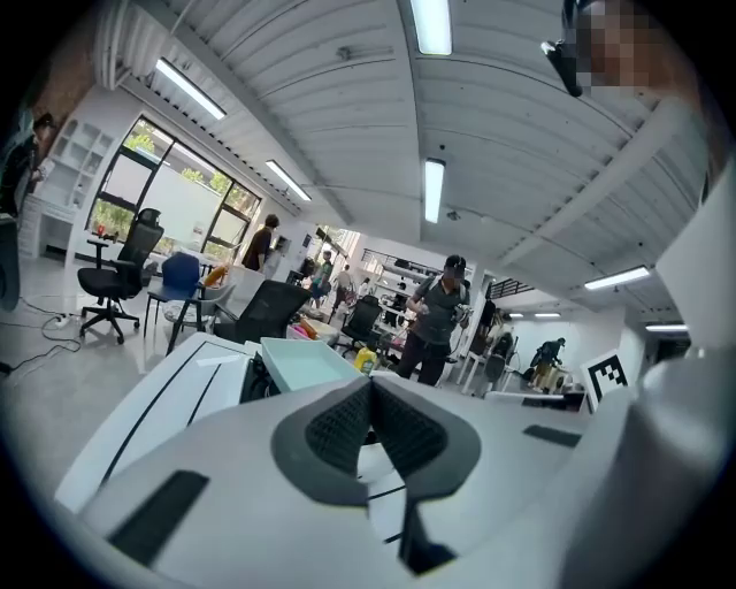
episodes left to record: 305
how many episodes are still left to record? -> 305 episodes
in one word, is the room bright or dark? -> bright
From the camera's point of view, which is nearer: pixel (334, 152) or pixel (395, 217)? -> Pixel (334, 152)
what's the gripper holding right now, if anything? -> nothing, it's empty
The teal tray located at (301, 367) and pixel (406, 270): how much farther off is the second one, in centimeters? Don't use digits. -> Three hundred one centimetres
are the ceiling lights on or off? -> they're on
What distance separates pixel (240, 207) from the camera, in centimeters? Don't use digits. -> Three hundred thirty-four centimetres
